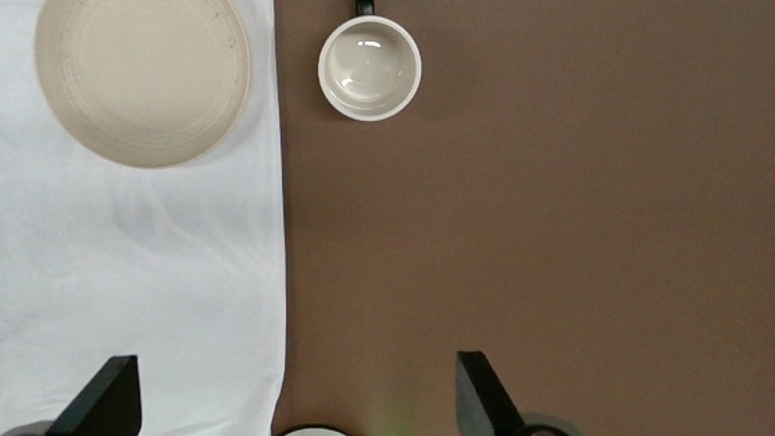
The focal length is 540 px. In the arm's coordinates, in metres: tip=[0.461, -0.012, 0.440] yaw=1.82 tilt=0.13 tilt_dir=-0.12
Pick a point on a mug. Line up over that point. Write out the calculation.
Mug: pixel (370, 68)
Where the gripper would land: (338, 127)
Error right in the image ≈ 0.034 m
Error up in the image ≈ 0.064 m
Image right, in the arm's axes = (cos(yaw), sin(yaw)) = (cos(1.82), sin(1.82)) = (-0.247, 0.969)
Image up, in the arm's axes = (-sin(yaw), cos(yaw)) = (-0.969, -0.247)
Move = error right * image right + error up * image up = 0.034 * (-0.247, 0.969) + 0.064 * (-0.969, -0.247) = (-0.070, 0.017) m
Target = tip + move = (0.461, -0.012) + (-0.070, 0.017) = (0.391, 0.005) m
Length of the move = sqrt((-0.070)^2 + 0.017^2) = 0.072 m
Already lined up (within 0.02 m)? 0.072 >= 0.02, so no
